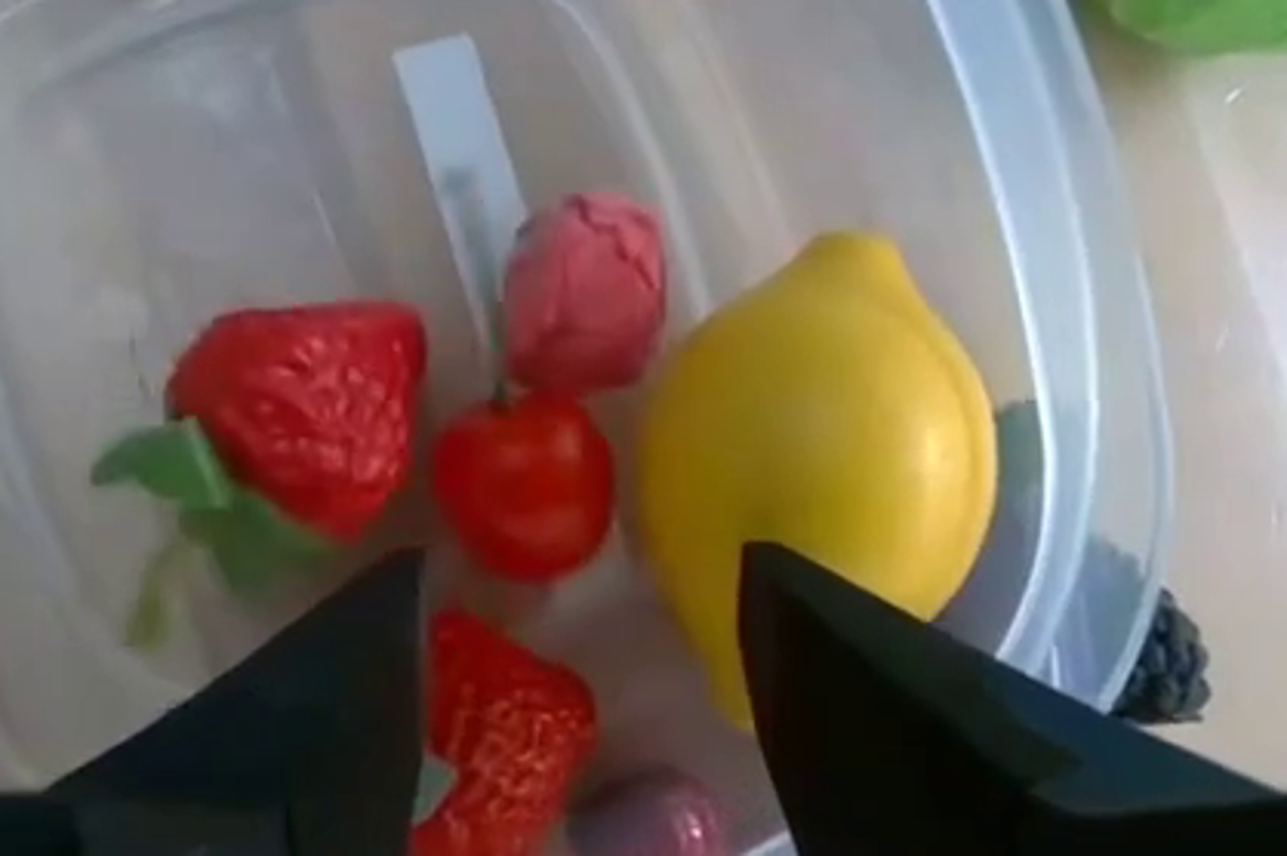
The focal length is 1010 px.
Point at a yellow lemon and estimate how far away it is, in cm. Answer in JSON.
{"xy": [808, 460], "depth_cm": 11.0}
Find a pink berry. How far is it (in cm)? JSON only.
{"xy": [583, 290], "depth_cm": 12.7}
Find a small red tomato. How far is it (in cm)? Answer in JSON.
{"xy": [524, 484], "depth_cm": 12.5}
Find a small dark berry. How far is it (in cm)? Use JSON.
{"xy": [1165, 663], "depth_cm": 14.1}
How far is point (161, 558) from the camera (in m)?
0.147
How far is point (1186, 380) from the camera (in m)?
0.164
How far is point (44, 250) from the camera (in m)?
0.148
